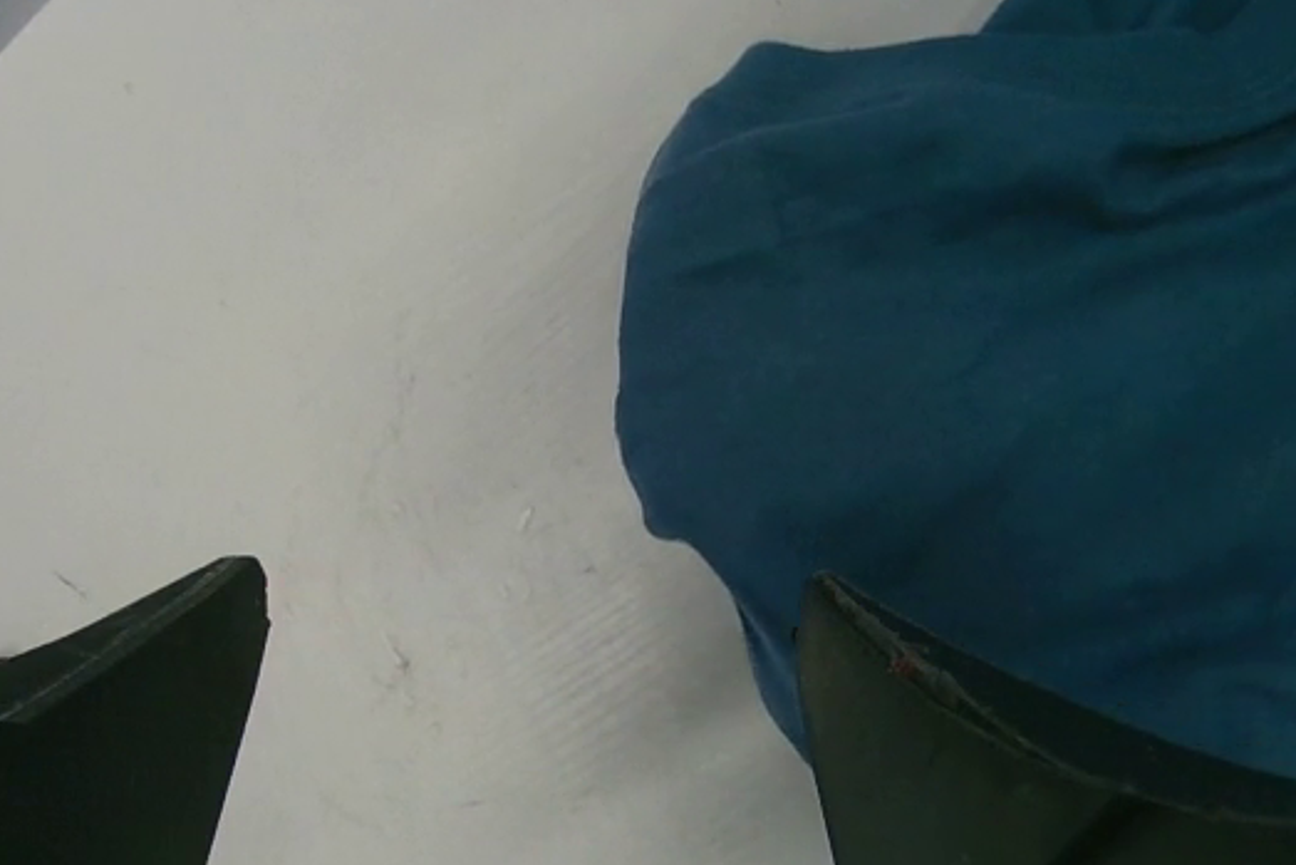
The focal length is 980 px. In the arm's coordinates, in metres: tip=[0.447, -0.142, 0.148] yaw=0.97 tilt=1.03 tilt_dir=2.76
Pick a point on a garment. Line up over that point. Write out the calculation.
Garment: at (989, 308)
Spot straight below the gripper: (699, 587)
Gap right in the image ≈ 0.074 m
Gap up in the image ≈ 0.063 m
Image right, in the arm's axes = (cos(yaw), sin(yaw)) = (cos(0.97), sin(0.97)) = (0.565, 0.825)
Image up, in the arm's axes = (-sin(yaw), cos(yaw)) = (-0.825, 0.565)
Move = gap right * image right + gap up * image up = 0.074 * (0.565, 0.825) + 0.063 * (-0.825, 0.565) = (-0.010, 0.097) m
Target = tip + move = (0.447, -0.142) + (-0.010, 0.097) = (0.437, -0.045) m
Length of the move = sqrt((-0.010)^2 + 0.097^2) = 0.098 m
Lined up already (within 0.02 m)? 0.098 >= 0.02, so no
